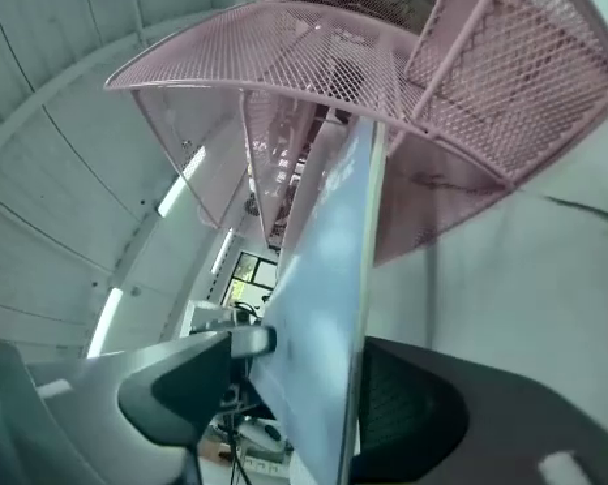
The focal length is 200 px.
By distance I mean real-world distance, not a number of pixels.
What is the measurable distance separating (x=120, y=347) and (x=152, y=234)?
73.72 inches

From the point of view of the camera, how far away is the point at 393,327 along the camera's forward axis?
0.624ft

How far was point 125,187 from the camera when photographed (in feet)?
5.556

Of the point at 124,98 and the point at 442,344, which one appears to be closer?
the point at 442,344

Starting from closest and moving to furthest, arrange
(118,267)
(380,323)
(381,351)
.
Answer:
(381,351), (380,323), (118,267)

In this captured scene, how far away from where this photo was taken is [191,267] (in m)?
3.854

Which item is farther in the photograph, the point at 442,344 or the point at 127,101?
the point at 127,101

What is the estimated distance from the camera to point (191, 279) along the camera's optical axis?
3.753 m

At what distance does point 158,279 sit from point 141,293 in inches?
16.09

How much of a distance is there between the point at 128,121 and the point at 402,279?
261.9 cm

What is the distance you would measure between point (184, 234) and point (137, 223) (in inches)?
48.25

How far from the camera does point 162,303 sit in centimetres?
304.8

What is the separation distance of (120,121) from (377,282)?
2.538 meters

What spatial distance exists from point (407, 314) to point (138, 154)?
274.8 cm

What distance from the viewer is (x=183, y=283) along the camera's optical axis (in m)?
3.668

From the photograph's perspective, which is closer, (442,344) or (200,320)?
(442,344)

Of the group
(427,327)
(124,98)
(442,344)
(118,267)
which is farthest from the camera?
(118,267)

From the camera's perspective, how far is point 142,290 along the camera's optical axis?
8.013 ft

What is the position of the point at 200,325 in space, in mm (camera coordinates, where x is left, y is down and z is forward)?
(135, 110, 228)

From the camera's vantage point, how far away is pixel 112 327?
6.140 ft

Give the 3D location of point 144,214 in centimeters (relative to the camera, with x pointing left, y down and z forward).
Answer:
(210.2, -37.0, 212.5)

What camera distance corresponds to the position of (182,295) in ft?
11.780

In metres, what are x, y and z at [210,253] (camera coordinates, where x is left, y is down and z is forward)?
(2.120, 0.258, 4.199)
